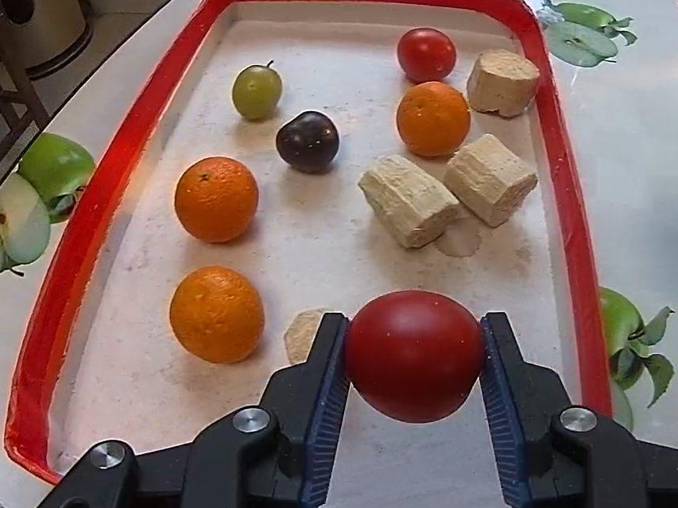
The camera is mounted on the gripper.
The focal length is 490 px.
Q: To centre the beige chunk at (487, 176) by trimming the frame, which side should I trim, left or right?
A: left
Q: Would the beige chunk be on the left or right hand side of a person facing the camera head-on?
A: left
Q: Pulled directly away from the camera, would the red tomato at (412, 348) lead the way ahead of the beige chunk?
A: no
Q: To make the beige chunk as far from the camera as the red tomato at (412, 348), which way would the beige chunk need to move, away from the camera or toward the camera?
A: toward the camera
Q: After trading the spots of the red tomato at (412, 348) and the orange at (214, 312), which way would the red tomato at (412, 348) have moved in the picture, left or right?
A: left
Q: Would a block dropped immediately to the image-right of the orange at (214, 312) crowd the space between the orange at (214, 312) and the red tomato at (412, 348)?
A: yes
